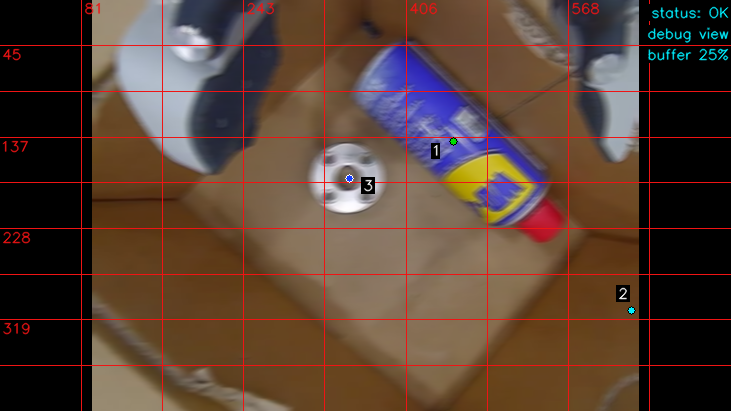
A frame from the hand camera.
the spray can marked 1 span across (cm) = 6.0
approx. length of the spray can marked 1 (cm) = 20.0
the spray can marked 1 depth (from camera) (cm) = 25.6
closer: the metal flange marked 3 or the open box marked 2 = open box
